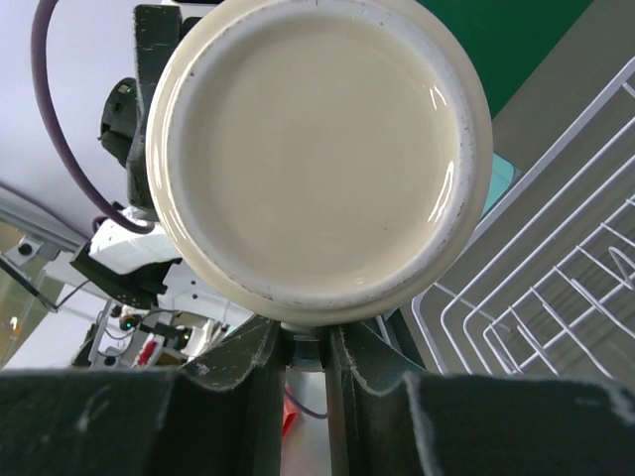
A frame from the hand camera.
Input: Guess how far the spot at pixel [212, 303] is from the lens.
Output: 52.2 centimetres
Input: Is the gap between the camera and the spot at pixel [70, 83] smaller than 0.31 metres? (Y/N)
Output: N
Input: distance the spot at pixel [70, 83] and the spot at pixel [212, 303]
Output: 50.3 centimetres
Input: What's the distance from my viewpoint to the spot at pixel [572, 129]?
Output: 33.8 centimetres
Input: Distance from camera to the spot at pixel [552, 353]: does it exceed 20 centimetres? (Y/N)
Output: Y
